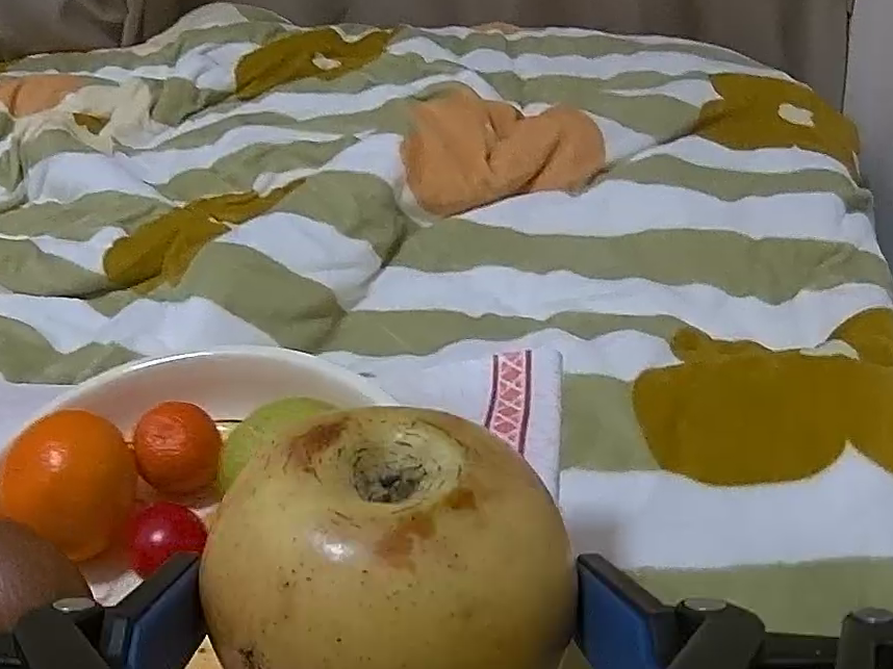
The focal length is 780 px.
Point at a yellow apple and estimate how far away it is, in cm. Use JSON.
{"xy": [389, 585], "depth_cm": 10.5}
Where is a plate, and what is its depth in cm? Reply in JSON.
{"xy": [124, 392], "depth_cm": 31.7}
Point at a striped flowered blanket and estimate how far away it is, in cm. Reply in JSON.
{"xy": [478, 241], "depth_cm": 73.5}
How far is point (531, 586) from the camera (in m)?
0.11
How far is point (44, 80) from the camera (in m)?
1.06
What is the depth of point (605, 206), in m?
0.73
